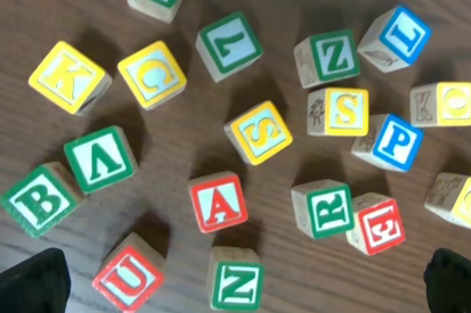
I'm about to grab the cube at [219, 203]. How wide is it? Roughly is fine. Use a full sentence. For the cube at [219, 203], the width is 0.03 m.
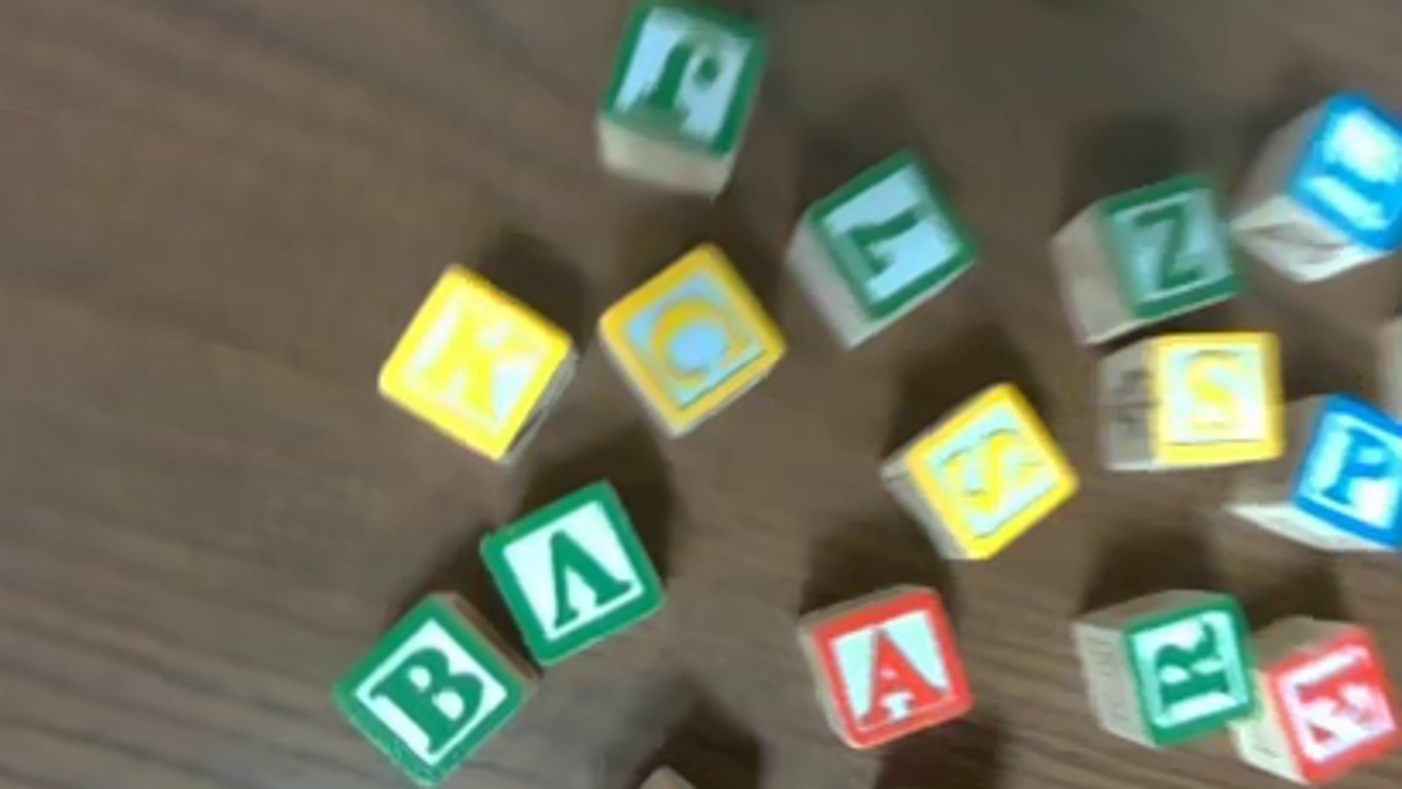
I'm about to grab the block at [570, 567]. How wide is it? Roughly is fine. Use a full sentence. For the block at [570, 567], the width is 0.03 m.
